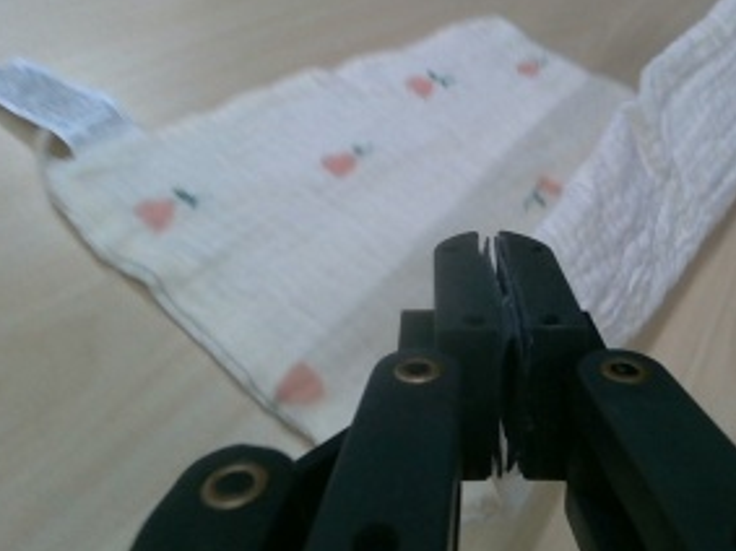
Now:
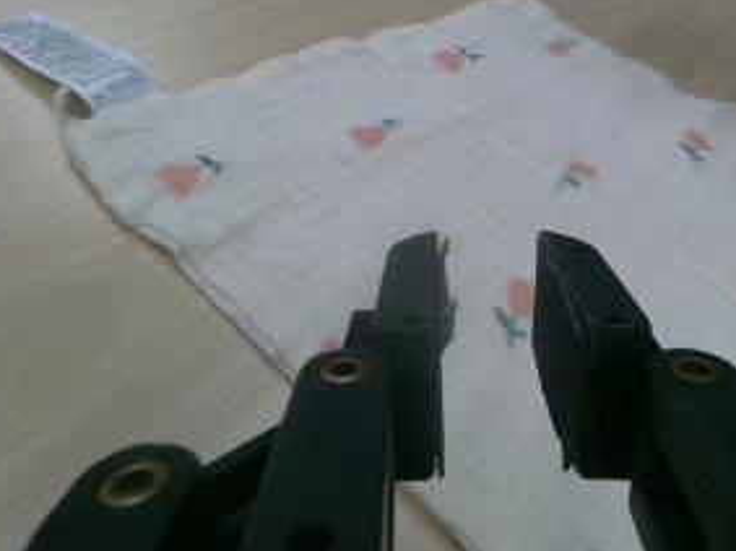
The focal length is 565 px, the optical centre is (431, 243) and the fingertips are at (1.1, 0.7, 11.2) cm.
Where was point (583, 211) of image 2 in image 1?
[548, 228]
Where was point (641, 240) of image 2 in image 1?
[599, 253]
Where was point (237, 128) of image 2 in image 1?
[213, 162]
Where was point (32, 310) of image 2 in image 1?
[17, 349]
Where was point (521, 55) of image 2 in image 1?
[492, 78]
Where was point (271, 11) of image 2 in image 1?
[248, 45]
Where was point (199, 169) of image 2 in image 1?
[175, 204]
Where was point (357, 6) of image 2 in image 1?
[333, 36]
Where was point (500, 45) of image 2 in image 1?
[471, 68]
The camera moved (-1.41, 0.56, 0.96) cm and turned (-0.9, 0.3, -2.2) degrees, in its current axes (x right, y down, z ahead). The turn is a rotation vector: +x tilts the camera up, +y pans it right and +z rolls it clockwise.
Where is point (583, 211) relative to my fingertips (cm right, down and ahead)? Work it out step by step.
In image 1: (548, 228)
Lens distortion: small
Without the rotation = (548, 228) rotated by (0.9, -0.3, 2.2) degrees = (546, 224)
Disparity in x = 546 - 583 = -37 px
Pixels from centre = 546 - 431 = 115 px
Depth = (focal length * move right - pixels from centre * move ahead) / disparity = (565 * (-1.41) - 115 * 0.96) / (-37) = (-796.65 - 110.4) / (-37) = -907.05 / (-37) = 24.5 cm
Right of the camera = (x - centre x) * depth / focal length = (583 - 431) * 24.5 / 565 = 6.6 cm
Down from the camera = (y - centre y) * depth / focal length = (211 - 243) * 24.5 / 565 = -1.4 cm
From the fingertips = (right, down, depth) - fingertips = (6.6, -1.4, 24.5) - (1.1, 0.7, 11.2) = (5.5, -2.1, 13.3) cm
Between the fingers? no
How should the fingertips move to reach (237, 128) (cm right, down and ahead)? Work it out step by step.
In image 1: (213, 162)
Lens distortion: small
Without the rotation = (213, 162) rotated by (0.9, -0.3, 2.2) degrees = (213, 144)
Disparity in x = 213 - 237 = -24 px
Pixels from centre = 213 - 431 = -218 px
Depth = (focal length * move right - pixels from centre * move ahead) / disparity = (565 * (-1.41) - (-218) * 0.96) / (-24) = (-796.65 - (-209.28)) / (-24) = -587.37 / (-24) = 24.5 cm
Right of the camera = (x - centre x) * depth / focal length = (237 - 431) * 24.5 / 565 = -8.4 cm
Down from the camera = (y - centre y) * depth / focal length = (128 - 243) * 24.5 / 565 = -5.0 cm
From the fingertips = (right, down, depth) - fingertips = (-8.4, -5.0, 24.5) - (1.1, 0.7, 11.2) = (-9.5, -5.7, 13.3) cm
Between the fingers? no
